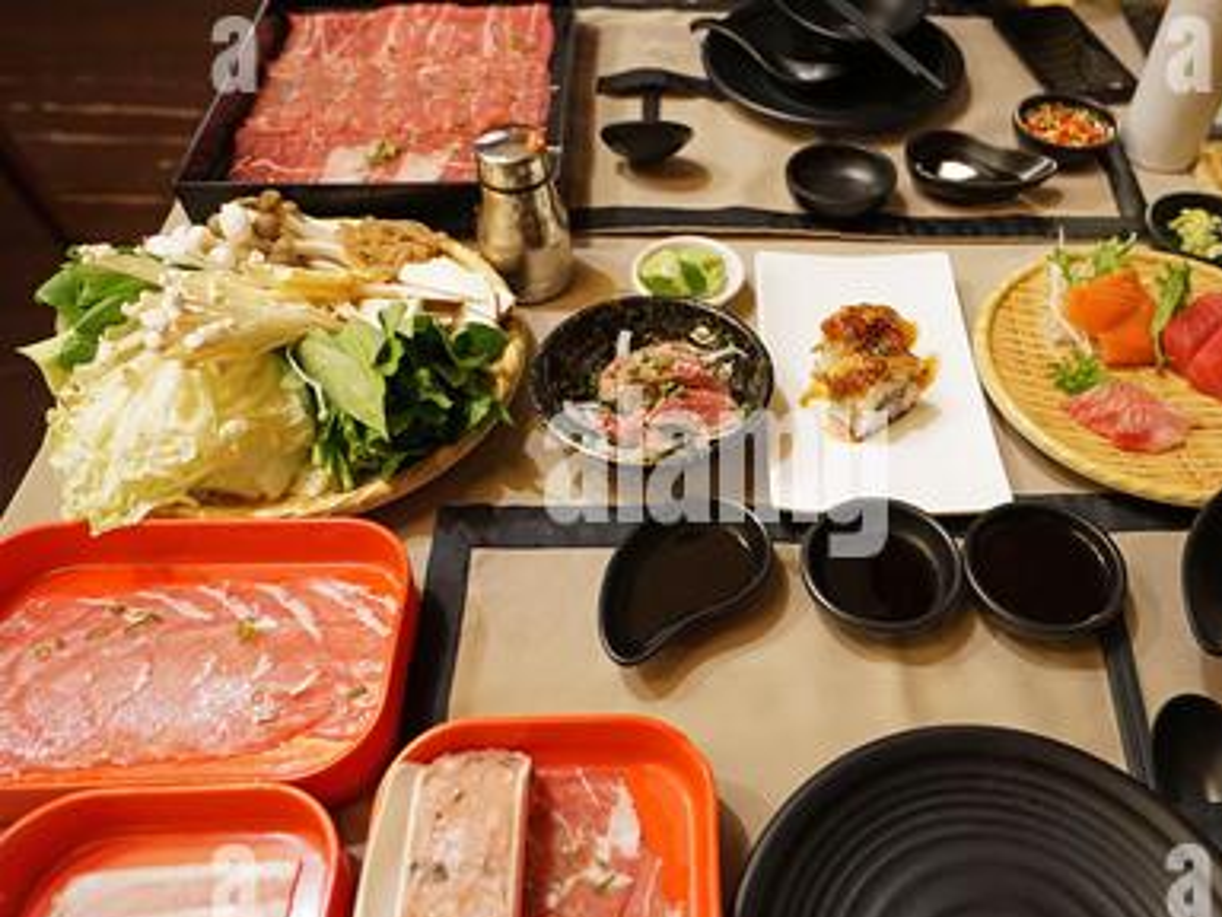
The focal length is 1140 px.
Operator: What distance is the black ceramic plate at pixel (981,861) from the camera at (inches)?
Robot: Approx. 18.0 inches
